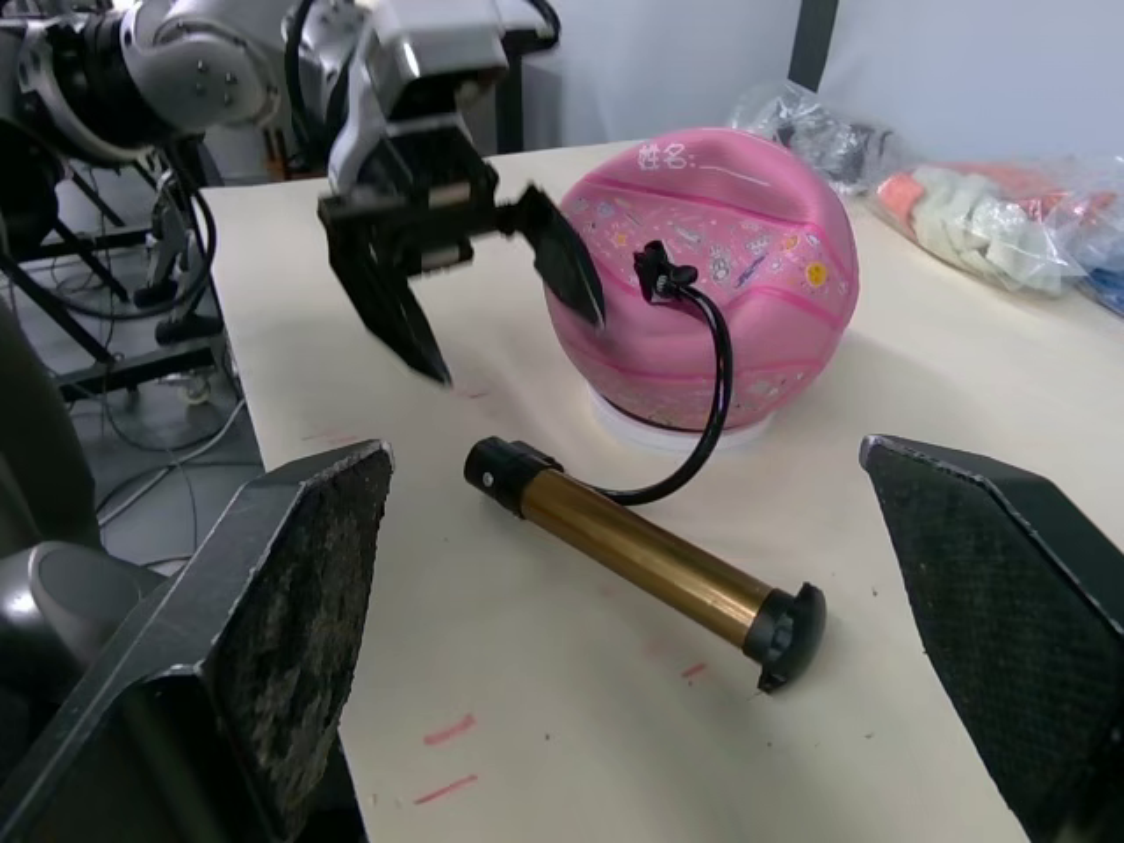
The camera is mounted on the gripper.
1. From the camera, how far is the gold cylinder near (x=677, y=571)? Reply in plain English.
Maybe 29.3 cm.
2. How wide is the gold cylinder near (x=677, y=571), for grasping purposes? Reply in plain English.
Best guess: 2.6 cm.
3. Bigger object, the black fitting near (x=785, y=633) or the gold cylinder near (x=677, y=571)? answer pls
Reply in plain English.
Probably the gold cylinder.
